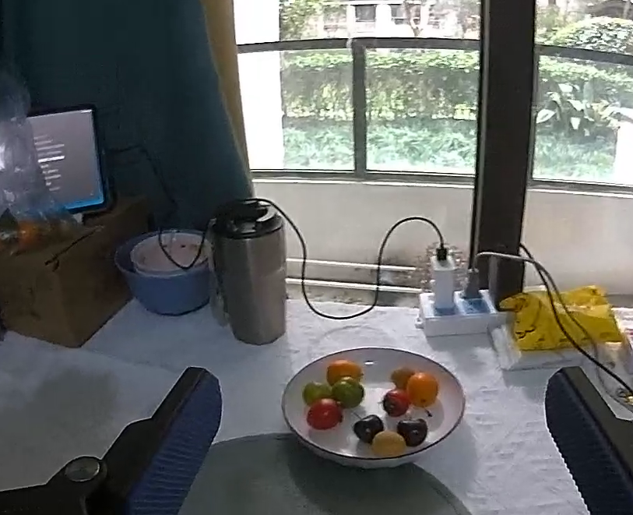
At which pixel can you see the power strip, and how far away, in m? -> (458, 311), 0.60 metres
Which one's nearer, the white bowl at (451, 392) or the spot at pixel (325, 256)? -> The white bowl at (451, 392)
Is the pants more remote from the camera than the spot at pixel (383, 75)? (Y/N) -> Not in frame
How long would a straight line from the red tomato at (324, 414) to the spot at pixel (269, 221) be? A rough figure will do. -> Approx. 0.24 metres
Point to the steel tumbler, then give the depth in m. -> (251, 276), 0.57 metres
